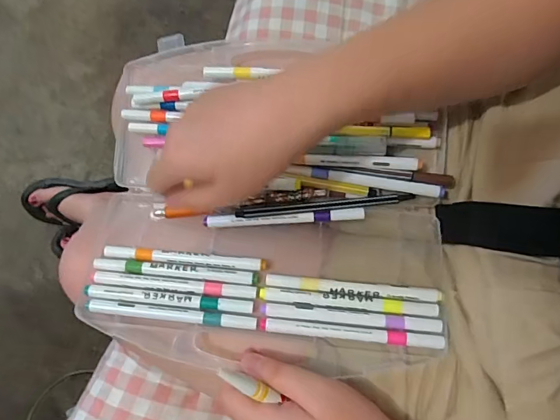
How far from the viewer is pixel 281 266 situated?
348 mm

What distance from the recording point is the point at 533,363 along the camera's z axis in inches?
10.59

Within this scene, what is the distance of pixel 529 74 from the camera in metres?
0.287

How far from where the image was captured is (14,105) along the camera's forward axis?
2.825 feet

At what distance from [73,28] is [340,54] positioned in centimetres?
85.6

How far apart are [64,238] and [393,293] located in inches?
25.85

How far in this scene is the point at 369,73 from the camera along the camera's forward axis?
0.817 feet

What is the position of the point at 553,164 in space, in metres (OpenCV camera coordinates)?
(0.182, -0.030, 0.294)

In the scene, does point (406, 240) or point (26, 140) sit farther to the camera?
point (26, 140)

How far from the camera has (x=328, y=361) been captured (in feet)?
1.059

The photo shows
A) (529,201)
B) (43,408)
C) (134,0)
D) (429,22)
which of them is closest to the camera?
(429,22)

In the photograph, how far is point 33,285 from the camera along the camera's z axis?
2.657ft

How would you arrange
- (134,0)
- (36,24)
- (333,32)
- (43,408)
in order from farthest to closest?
(134,0), (36,24), (43,408), (333,32)

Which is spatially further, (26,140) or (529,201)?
(26,140)

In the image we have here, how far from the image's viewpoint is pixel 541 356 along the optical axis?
270 millimetres

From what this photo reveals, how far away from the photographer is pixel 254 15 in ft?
1.657

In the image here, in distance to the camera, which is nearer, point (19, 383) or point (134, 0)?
point (19, 383)

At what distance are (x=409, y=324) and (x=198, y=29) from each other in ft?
2.676

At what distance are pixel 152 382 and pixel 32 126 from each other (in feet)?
2.306

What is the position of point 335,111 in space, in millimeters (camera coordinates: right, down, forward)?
(33, -58, 255)

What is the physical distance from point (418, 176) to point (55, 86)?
835 millimetres

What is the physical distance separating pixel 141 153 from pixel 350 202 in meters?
0.189

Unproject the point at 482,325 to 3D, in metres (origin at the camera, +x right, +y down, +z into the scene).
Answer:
(0.136, 0.078, 0.293)
